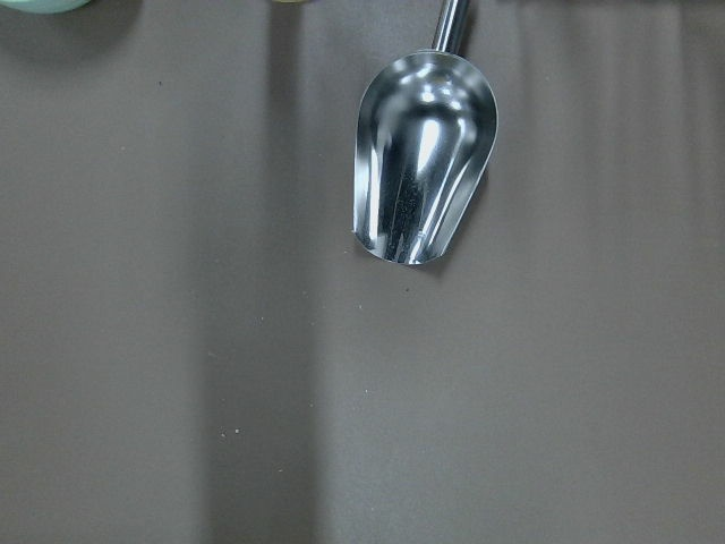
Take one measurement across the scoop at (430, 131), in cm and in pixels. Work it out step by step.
True size ≈ 9.7 cm
Edges: (356, 126), (495, 137)
Apparent size = √((495 - 356)² + (137 - 126)²) = 139 px
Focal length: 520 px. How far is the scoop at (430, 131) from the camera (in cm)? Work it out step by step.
Distance = focal length × true size / apparent size = 520 × 9.7 / 139 = 36.3 cm
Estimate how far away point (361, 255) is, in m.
0.400
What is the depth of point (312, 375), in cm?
39.7
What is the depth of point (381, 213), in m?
0.381
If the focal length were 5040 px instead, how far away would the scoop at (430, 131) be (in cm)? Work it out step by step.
Distance = focal length × true size / apparent size = 5040 × 9.7 / 139 = 351.7 cm
